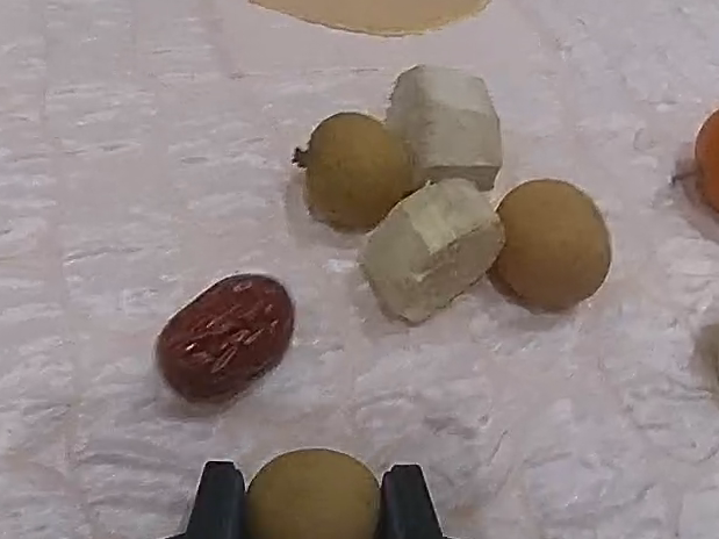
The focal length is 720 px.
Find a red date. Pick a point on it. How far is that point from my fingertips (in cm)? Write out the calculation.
Where the fingertips would meet: pixel (305, 504), depth ≈ 13.1 cm
Red date: pixel (230, 333), depth ≈ 13.0 cm
Ahead = object depth - fingertip depth = 13.0 - 13.1 = -0.1 cm
Right of the fingertips ≈ -1.4 cm
Down from the fingertips ≈ -3.2 cm
Distance = √(ahead² + right² + down²) = √((-0.1)² + (-1.4)² + (-3.2)²) = 3.5 cm
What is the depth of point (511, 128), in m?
0.184
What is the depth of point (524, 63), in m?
0.200
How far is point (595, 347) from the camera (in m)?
0.151
